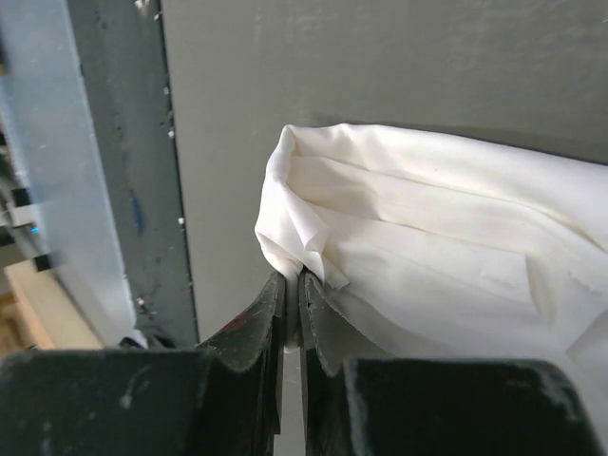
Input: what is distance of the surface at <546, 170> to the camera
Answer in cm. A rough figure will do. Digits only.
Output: 8
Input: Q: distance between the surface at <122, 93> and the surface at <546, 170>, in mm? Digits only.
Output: 233
